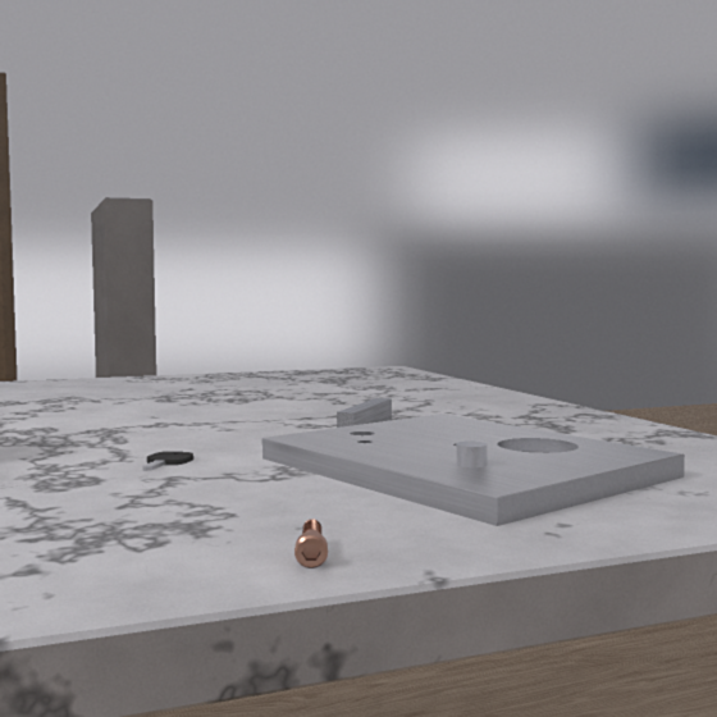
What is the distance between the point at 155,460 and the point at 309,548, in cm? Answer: 21
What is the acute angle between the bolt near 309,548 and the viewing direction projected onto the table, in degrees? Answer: 2
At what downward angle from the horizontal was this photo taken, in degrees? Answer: 5
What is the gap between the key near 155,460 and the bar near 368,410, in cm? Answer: 11
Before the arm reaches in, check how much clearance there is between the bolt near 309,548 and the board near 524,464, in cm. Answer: 7
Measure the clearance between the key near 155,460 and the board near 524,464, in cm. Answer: 4
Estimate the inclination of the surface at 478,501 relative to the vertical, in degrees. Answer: 1
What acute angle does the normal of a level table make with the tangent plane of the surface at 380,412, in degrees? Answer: 0
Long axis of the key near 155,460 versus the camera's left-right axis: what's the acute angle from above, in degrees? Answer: 75
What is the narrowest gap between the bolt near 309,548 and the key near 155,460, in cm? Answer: 16
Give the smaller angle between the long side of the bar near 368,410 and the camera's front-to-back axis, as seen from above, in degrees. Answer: 22
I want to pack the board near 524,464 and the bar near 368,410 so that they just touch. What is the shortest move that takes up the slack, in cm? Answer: 2
